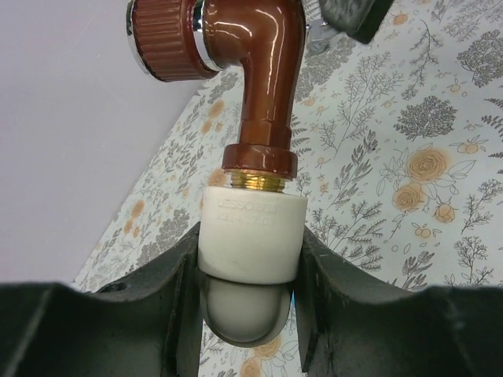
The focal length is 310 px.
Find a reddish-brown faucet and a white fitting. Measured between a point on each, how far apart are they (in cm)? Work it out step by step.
Reddish-brown faucet: pixel (187, 39), depth ≈ 11.4 cm
White fitting: pixel (252, 228), depth ≈ 9.6 cm
Difference in the image plane ≈ 7.2 cm
Depth difference = 11.4 - 9.6 = 1.8 cm
Straight-line distance = √(difference in the image plane² + depth difference²) = √(7.2² + 1.8²) = 7.4 cm
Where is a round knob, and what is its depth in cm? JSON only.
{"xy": [165, 27], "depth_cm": 11.3}
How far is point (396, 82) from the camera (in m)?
0.390
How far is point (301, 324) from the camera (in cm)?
10.7
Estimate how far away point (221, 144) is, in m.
0.554
